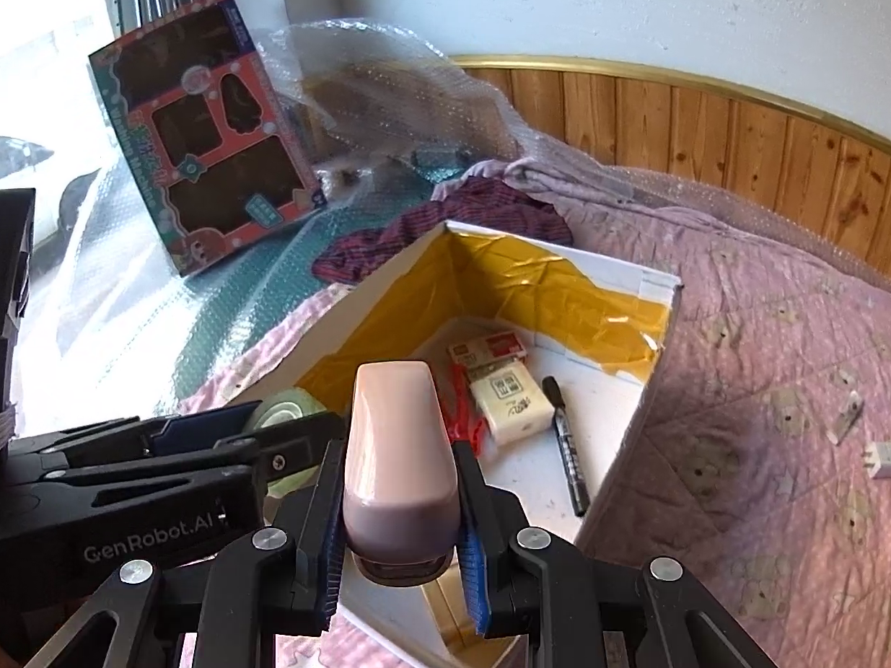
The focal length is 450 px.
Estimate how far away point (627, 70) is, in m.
0.506
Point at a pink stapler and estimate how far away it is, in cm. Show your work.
Location: (400, 438)
Endpoints: (344, 476), (457, 471)
Size in the image = √((457 - 344)² + (476 - 471)²) = 113 px
Real size ≈ 2.3 cm
Distance = focal length × real size / size in the image = 450 × 2.3 / 113 = 9.2 cm
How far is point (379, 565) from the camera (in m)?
0.088
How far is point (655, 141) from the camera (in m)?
0.549
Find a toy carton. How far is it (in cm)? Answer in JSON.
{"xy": [205, 135], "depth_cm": 66.1}
